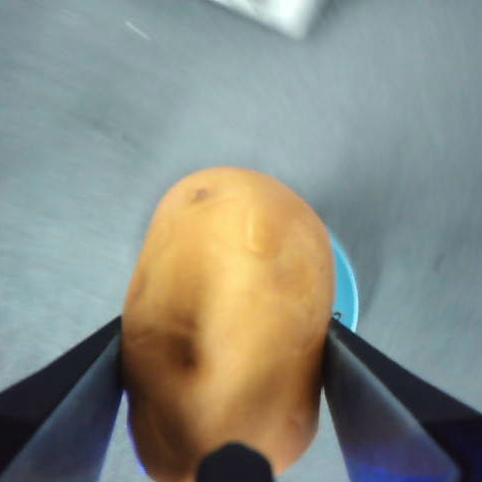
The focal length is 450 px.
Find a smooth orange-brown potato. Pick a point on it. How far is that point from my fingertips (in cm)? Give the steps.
Where the fingertips would meet: pixel (228, 326), depth ≈ 13.4 cm
Smooth orange-brown potato: pixel (231, 312), depth ≈ 9.6 cm
Forward = object depth − fingertip depth = 9.6 − 13.4 = -3.8 cm
Right of the fingertips ≈ 0.1 cm
Down from the fingertips ≈ -1.0 cm
Distance = √(forward² + right² + down²) = √((-3.8)² + 0.1² + (-1.0)²) = 3.9 cm
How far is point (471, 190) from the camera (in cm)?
31.8
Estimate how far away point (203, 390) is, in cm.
9.3
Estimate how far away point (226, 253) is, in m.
0.099
